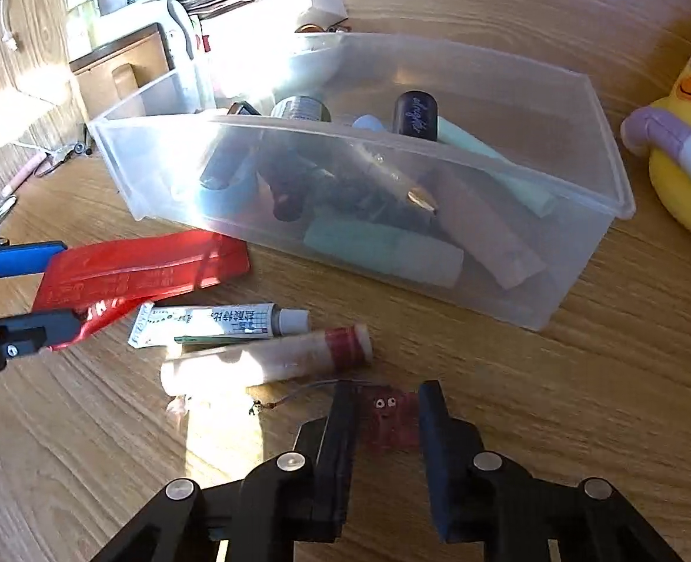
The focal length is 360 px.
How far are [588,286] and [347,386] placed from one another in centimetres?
13.0

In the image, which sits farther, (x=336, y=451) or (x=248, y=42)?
(x=248, y=42)

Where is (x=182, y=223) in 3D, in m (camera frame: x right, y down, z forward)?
(-0.100, -0.035, 0.204)

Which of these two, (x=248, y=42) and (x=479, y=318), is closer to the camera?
(x=479, y=318)

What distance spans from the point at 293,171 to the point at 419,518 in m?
0.129

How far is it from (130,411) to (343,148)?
135 millimetres

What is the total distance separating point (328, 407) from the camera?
0.416 ft

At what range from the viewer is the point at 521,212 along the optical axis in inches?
3.93

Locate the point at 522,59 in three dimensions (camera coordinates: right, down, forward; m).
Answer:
(0.106, -0.143, 0.178)

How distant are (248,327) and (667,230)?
26.3 centimetres

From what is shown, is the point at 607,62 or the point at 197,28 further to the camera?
the point at 197,28

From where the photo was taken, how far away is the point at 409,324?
0.147m

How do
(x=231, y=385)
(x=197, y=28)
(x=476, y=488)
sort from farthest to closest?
1. (x=197, y=28)
2. (x=231, y=385)
3. (x=476, y=488)

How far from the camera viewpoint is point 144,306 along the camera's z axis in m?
0.153

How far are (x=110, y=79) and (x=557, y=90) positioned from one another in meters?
0.334

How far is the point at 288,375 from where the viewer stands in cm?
12.8

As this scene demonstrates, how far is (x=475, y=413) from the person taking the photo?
0.119 meters

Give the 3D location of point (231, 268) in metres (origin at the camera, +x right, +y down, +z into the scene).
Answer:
(-0.055, -0.006, 0.171)

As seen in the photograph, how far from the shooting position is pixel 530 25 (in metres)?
0.230

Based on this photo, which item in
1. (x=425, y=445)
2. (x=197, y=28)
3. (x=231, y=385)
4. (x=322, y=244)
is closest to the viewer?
(x=425, y=445)

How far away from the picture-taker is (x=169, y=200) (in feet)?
0.619

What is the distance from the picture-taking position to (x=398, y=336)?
144mm

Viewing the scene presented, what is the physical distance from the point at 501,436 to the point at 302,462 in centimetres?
7.7
